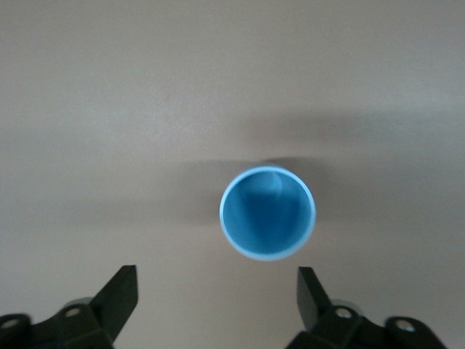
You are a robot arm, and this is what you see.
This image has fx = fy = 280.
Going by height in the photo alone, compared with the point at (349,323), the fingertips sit higher.
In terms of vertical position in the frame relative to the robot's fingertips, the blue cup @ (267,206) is further up.
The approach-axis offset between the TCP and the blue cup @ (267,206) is 6 inches.
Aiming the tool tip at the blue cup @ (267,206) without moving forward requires 2 inches right and 1 inch up.
